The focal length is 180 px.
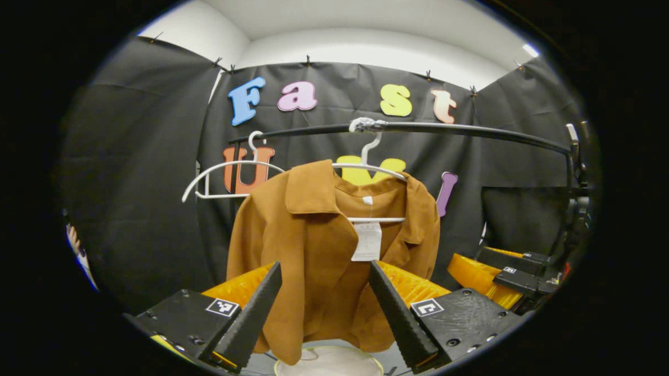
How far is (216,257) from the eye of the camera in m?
0.833

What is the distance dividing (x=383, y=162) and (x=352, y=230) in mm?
622

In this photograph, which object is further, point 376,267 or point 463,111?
point 463,111

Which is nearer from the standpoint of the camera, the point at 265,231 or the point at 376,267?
the point at 376,267

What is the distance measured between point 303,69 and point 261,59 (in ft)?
1.325

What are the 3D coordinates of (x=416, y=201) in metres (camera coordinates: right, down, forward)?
(0.135, 0.026, 0.274)

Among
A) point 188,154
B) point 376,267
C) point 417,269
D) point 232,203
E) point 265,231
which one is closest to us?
point 376,267

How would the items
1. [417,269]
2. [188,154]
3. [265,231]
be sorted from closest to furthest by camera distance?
[265,231] → [417,269] → [188,154]

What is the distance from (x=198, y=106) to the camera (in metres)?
0.735

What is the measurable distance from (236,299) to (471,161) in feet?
3.491

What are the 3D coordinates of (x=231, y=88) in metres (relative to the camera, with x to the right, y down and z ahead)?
(-0.680, -0.758, 0.871)

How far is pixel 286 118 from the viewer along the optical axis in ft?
2.783

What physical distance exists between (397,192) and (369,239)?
0.326 feet

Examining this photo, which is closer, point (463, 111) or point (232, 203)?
point (232, 203)

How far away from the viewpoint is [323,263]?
24.5cm

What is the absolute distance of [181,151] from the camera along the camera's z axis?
2.240ft

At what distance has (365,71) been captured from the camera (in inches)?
31.45

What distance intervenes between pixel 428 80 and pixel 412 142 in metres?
0.509

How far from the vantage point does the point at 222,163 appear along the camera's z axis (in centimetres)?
85.9

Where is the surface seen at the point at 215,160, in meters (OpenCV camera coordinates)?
(-0.668, -0.177, 0.841)

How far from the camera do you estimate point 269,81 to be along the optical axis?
0.860 metres

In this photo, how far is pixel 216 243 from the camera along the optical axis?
2.736ft

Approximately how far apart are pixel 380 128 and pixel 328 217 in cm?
17.0
